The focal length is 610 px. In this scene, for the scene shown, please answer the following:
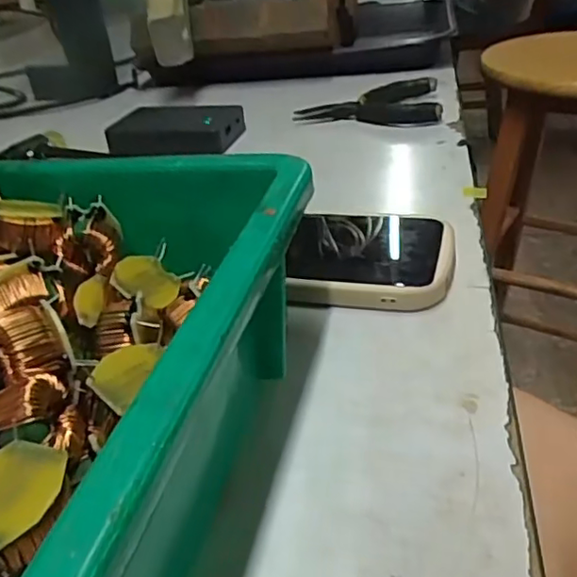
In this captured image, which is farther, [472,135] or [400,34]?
[472,135]

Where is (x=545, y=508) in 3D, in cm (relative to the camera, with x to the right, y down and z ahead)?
(12.6, 10.8, 30.0)

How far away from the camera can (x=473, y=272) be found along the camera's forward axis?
30.6cm

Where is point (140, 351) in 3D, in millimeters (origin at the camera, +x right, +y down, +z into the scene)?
(-50, 21, 207)

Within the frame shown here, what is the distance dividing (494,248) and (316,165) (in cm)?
66.0

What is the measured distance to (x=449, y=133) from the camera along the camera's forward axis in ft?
1.576

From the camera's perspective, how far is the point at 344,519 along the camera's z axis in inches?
7.72

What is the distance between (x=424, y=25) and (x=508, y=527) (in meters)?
0.783

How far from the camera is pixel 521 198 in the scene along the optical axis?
3.525 feet

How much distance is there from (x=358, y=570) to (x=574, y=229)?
39.71 inches

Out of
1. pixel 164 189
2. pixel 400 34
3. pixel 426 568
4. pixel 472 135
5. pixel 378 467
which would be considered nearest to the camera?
pixel 426 568

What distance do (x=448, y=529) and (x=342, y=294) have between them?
0.414ft

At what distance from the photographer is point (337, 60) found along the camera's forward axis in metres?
0.657

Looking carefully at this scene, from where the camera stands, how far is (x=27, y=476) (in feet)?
0.523

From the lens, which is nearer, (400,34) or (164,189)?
(164,189)

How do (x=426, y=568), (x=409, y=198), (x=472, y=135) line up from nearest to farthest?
1. (x=426, y=568)
2. (x=409, y=198)
3. (x=472, y=135)

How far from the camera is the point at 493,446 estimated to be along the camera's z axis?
8.46 inches

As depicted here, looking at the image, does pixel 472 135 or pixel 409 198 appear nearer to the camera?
pixel 409 198

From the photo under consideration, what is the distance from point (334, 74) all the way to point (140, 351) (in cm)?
53.8

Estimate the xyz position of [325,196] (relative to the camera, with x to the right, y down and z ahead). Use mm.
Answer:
(27, -66, 442)

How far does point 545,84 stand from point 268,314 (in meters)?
0.648

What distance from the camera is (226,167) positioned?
260 millimetres

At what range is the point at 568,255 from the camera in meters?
1.735
